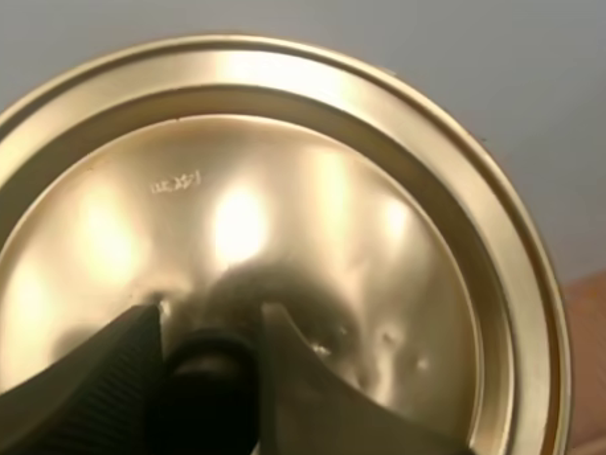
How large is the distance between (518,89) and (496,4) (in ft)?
0.23

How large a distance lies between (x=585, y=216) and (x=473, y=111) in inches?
8.34

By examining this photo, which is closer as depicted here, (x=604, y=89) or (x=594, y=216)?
(x=604, y=89)

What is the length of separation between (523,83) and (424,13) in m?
0.10

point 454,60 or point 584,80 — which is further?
point 584,80

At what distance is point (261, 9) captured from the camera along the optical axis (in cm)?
24.2

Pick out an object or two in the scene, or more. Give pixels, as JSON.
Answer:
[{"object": "lid", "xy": [233, 203]}]

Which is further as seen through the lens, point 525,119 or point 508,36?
point 525,119

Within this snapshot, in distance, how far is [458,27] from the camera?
28.5 centimetres

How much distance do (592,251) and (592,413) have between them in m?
0.15

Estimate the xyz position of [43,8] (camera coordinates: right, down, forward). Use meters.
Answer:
(-0.112, -0.094, 0.211)

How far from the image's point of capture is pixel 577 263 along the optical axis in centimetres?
54.2

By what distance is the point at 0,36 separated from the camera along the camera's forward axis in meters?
0.21

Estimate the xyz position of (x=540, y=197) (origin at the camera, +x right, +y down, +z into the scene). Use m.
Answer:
(0.194, -0.025, 0.435)

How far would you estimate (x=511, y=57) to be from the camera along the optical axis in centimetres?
31.3

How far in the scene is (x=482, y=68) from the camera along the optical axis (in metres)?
0.31

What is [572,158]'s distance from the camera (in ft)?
1.33

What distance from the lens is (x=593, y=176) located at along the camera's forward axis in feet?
1.42
